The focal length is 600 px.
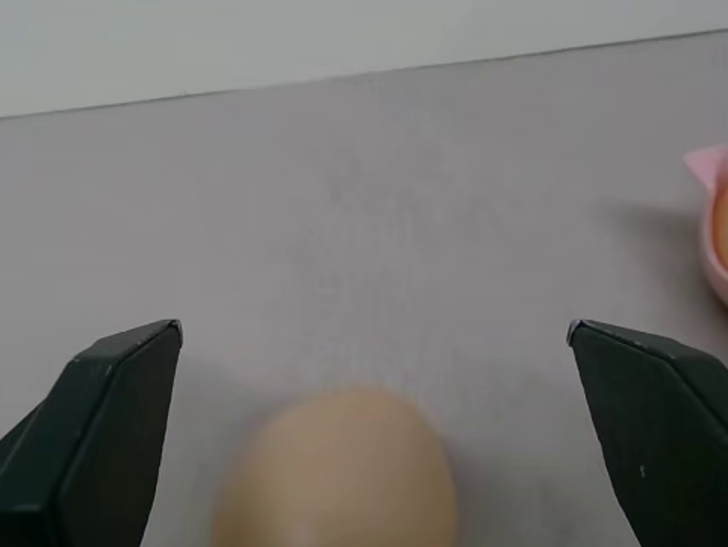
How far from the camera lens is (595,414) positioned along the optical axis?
95 millimetres

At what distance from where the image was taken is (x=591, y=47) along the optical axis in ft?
0.708

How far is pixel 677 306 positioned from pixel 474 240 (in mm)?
51

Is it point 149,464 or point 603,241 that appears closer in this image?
point 149,464

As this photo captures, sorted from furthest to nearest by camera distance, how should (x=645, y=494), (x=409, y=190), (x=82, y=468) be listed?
(x=409, y=190)
(x=645, y=494)
(x=82, y=468)

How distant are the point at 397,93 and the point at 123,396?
15.6 centimetres

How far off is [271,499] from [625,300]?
0.100m

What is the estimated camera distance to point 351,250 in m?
0.160

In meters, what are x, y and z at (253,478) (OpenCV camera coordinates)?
(-0.018, 0.033, 0.093)

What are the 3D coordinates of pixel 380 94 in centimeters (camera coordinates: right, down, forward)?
(0.5, -5.9, 20.2)

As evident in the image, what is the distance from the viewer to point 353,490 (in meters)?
0.089

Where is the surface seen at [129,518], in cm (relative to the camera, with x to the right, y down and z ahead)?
(-3.0, 3.1, 7.2)

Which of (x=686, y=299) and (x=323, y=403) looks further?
(x=686, y=299)

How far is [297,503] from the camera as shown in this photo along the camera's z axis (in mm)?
87

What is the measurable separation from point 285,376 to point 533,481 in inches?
2.20

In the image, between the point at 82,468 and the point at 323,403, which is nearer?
the point at 82,468

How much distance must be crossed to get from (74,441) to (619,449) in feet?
0.242

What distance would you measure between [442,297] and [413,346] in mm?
16

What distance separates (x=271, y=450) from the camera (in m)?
0.095

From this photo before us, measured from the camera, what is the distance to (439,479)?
0.323 feet

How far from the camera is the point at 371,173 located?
18.0cm

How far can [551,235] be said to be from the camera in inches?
6.31

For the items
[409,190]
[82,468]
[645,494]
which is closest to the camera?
[82,468]
